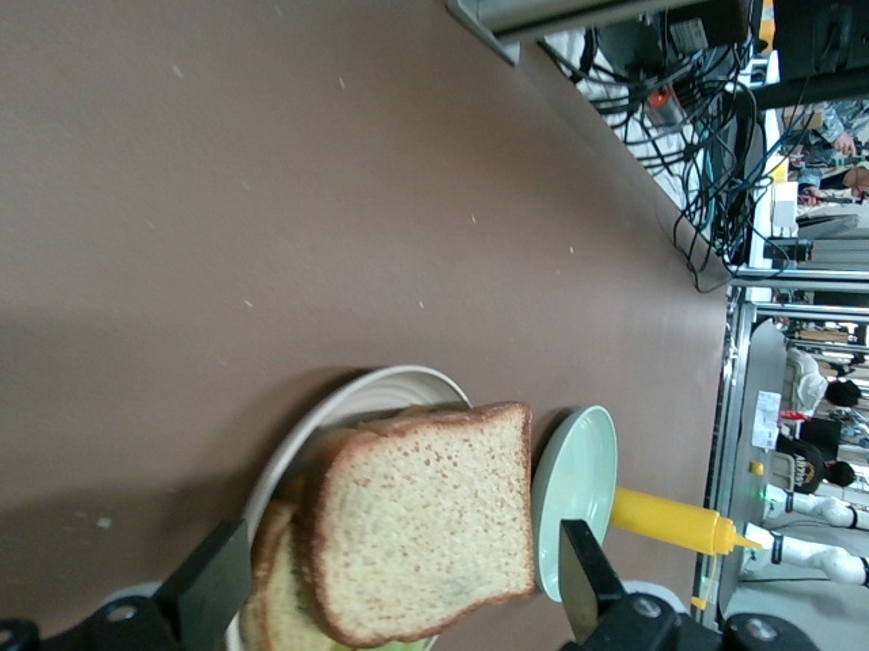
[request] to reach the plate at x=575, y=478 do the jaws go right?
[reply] Yes.
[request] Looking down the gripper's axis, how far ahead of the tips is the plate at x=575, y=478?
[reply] 39.1cm.
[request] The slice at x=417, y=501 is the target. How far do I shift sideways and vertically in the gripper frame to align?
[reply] 0.1cm left; 3.4cm down.
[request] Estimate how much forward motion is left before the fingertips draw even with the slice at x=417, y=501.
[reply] 10.2cm.
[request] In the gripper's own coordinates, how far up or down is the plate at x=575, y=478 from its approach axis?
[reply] 13.0cm down.
